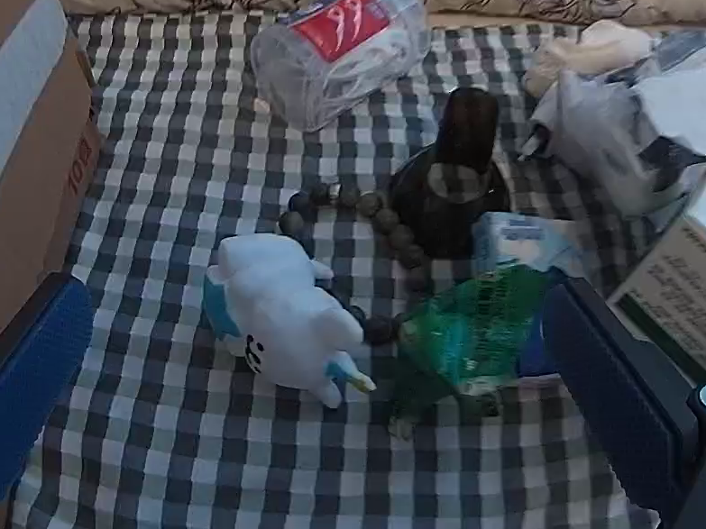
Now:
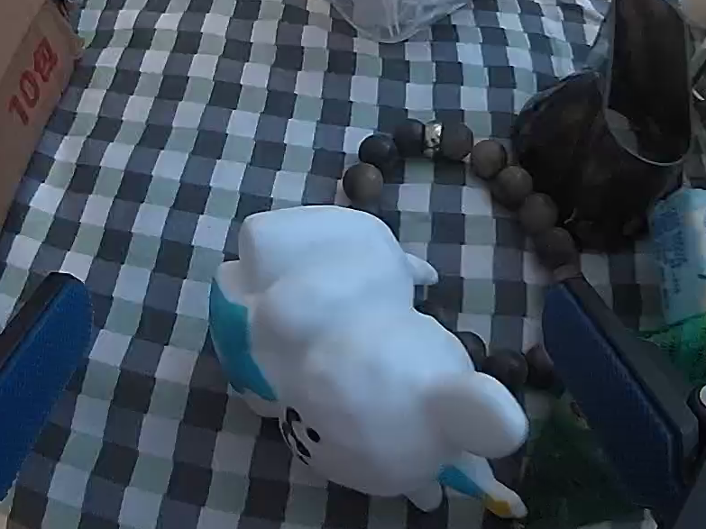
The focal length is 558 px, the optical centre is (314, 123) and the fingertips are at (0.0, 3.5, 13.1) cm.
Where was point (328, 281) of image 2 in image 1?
[263, 269]
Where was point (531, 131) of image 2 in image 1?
[401, 184]
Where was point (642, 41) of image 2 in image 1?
[465, 127]
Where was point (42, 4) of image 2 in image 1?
[86, 120]
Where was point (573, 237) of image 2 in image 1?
[424, 250]
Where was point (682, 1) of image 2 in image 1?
[527, 79]
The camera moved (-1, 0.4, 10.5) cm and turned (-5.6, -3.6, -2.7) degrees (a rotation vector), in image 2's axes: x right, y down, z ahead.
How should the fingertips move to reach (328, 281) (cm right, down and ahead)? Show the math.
Same point in image 1: (263, 269)
Lens distortion: small
Corrected for the turn = (263, 269) rotated by (5.6, 3.6, 2.7) degrees = (294, 210)
Disparity in y = 210 − 281 = -71 px
Pixels from centre = 210 − 123 = 87 px
Depth = (focal length × move down − pixels from centre × move ahead) / disparity = (558 × 0.4 − 87 × 10.5) / (-71) = (223.2 − 913.5) / (-71) = -690.3 / (-71) = 9.7 cm
Right of the camera = (x − centre x) × depth / focal length = (328 − 314) × 9.7 / 558 = 0.2 cm
Down from the camera = (y − centre y) × depth / focal length = (281 − 123) × 9.7 / 558 = 2.7 cm
From the fingertips = (right, down, depth) − fingertips = (0.2, 2.7, 9.7) − (0.0, 3.5, 13.1) = (0.2, -0.8, -3.4) cm
Is that point where the fingertips would close? maybe
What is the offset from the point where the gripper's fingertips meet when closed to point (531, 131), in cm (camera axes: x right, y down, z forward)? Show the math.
Same point in image 1: (401, 184)
Lens distortion: too large to triangulate
Estimated depth ≈ 16.4 cm
Right of the camera ≈ 6.7 cm
Down from the camera ≈ 0.2 cm
From the fingertips = (right, down, depth) − fingertips = (6.7, 0.2, 16.4) − (0.0, 3.5, 13.1) = (6.7, -3.3, 3.3) cm
Is that point where the fingertips would close? no
